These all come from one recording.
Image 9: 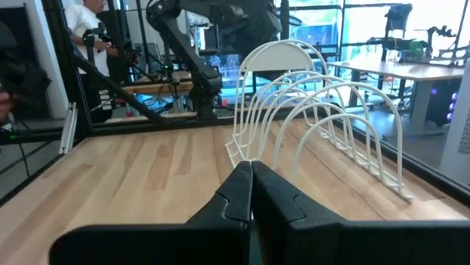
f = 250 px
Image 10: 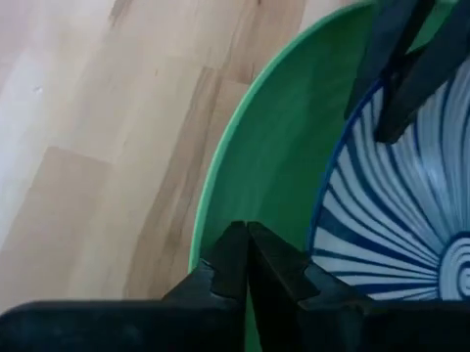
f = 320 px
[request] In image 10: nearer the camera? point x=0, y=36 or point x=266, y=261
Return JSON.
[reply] {"estimate": "point x=266, y=261"}
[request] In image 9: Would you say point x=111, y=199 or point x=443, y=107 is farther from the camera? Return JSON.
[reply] {"estimate": "point x=443, y=107"}
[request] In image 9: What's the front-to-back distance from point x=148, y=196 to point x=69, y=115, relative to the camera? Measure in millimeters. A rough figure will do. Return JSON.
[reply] {"estimate_mm": 240}
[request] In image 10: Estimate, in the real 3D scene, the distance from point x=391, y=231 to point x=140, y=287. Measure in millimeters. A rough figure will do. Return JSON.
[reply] {"estimate_mm": 128}
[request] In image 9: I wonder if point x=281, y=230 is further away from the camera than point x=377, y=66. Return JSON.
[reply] {"estimate": false}
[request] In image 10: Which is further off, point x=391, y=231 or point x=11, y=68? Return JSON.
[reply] {"estimate": "point x=11, y=68"}
